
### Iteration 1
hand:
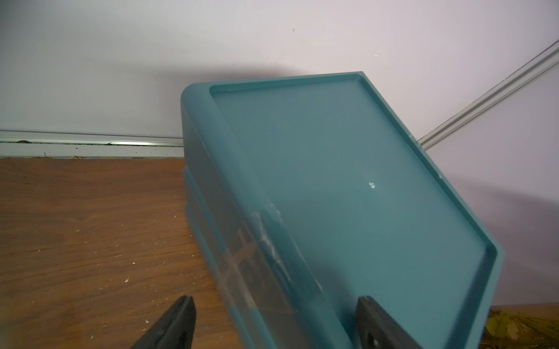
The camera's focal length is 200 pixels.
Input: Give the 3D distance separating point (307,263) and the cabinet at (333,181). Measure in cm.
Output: 5.4 cm
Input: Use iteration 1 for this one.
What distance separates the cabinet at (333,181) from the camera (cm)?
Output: 13.0 cm
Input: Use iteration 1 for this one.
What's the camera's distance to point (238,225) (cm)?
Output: 10.7 cm

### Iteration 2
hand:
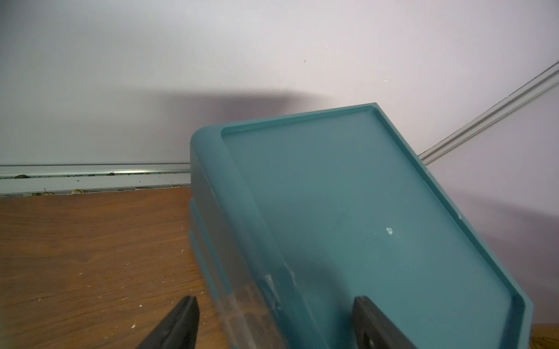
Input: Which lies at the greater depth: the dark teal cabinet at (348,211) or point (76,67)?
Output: point (76,67)
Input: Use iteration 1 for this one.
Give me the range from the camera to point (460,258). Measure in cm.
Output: 14.6 cm
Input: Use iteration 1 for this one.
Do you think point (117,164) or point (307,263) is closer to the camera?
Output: point (307,263)
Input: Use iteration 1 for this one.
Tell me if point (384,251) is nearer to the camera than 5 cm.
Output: no
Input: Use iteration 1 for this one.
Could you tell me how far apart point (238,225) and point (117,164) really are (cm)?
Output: 30.1 cm
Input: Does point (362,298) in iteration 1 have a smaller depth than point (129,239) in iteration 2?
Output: yes
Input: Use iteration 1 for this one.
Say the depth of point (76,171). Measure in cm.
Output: 27.6 cm
